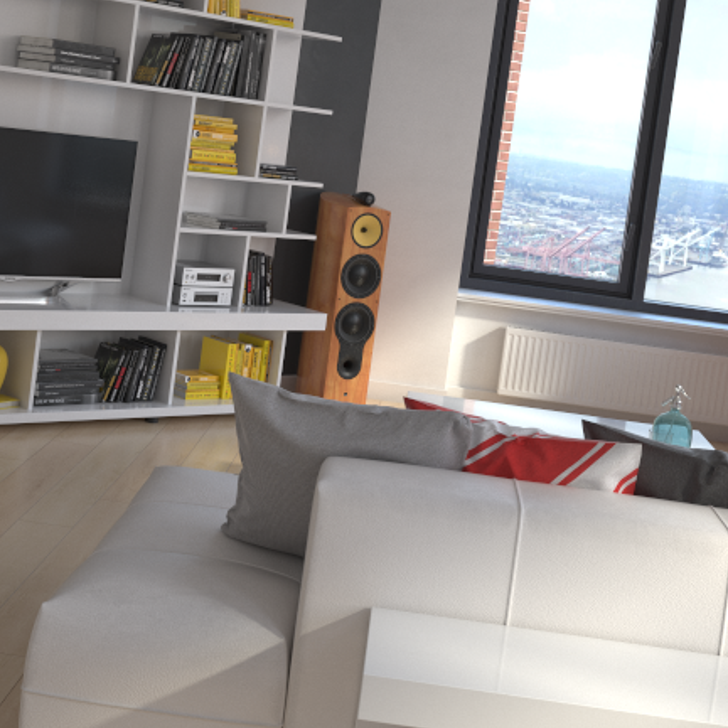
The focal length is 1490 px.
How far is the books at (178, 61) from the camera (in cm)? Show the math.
Endpoints: (182, 33), (174, 88)
True span ≈ 24.3 cm
Span in the image = √((182 − 174)² + (88 − 33)²) = 56 px
Distance = focal length × true span ÷ span in the image = 1490 × 24.3 ÷ 56 = 646.6 cm
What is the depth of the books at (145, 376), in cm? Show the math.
Endpoints: (150, 346), (141, 400)
True span ≈ 24.4 cm
Span in the image = √((150 − 141)² + (400 − 346)²) = 55 px
Distance = focal length × true span ÷ span in the image = 1490 × 24.4 ÷ 55 = 661.0 cm
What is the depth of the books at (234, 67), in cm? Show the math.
Endpoints: (236, 39), (229, 95)
True span ≈ 25.6 cm
Span in the image = √((236 − 229)² + (95 − 39)²) = 56 px
Distance = focal length × true span ÷ span in the image = 1490 × 25.6 ÷ 56 = 681.1 cm
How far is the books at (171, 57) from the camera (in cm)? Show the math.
Endpoints: (178, 34), (167, 86)
True span ≈ 23.8 cm
Span in the image = √((178 − 167)² + (86 − 34)²) = 53 px
Distance = focal length × true span ÷ span in the image = 1490 × 23.8 ÷ 53 = 669.1 cm
